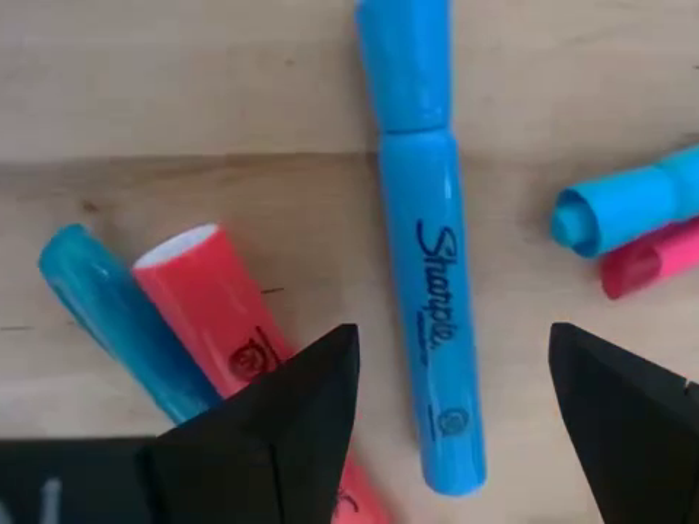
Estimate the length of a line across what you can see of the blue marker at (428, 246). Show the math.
True size ≈ 1.6 cm
Opposite edges: (393, 249), (465, 243)
Size in the image = √((465 - 393)² + (249 - 243)²) = 72 px
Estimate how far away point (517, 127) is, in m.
0.111
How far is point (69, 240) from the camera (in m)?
0.086
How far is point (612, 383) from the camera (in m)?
0.079
